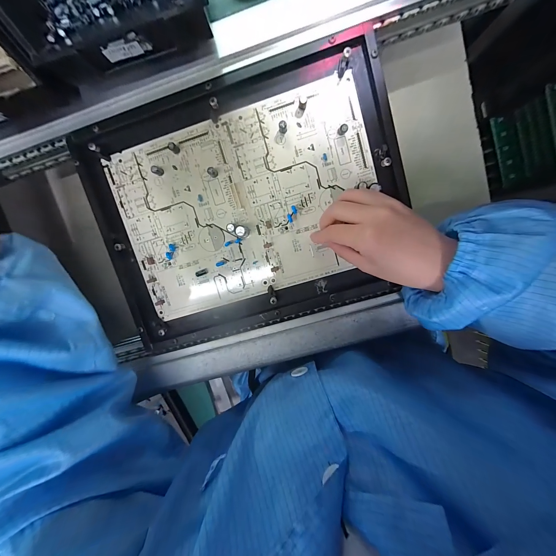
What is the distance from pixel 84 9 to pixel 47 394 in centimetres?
33.1

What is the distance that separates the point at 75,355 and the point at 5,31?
0.25 metres

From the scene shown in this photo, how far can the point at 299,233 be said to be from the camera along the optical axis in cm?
27.1

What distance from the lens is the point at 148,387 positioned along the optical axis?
0.29 m

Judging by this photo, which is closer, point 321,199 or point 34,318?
point 34,318

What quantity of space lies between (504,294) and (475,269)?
0.080 feet

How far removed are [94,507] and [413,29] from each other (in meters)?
0.55

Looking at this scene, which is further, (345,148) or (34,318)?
(345,148)

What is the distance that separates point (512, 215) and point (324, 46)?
23.1cm

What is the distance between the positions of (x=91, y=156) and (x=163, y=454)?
1.125 feet

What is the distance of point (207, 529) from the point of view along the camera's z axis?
0.17 m

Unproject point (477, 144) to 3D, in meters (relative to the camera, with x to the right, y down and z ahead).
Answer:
(0.283, -0.190, 0.341)

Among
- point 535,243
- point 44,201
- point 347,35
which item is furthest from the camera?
point 44,201

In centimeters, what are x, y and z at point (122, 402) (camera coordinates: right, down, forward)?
(-16.0, 12.9, 24.7)

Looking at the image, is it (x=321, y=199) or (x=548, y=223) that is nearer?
(x=548, y=223)

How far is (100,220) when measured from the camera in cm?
27.7

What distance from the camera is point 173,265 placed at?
28.4 centimetres

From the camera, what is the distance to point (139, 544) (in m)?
0.18

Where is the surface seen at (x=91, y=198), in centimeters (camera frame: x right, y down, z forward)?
(-21.3, -9.1, 27.4)

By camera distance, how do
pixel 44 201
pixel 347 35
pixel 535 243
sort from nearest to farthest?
pixel 535 243
pixel 347 35
pixel 44 201

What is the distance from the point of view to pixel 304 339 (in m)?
0.28

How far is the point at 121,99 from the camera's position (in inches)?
10.10

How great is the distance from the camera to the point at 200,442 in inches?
10.85
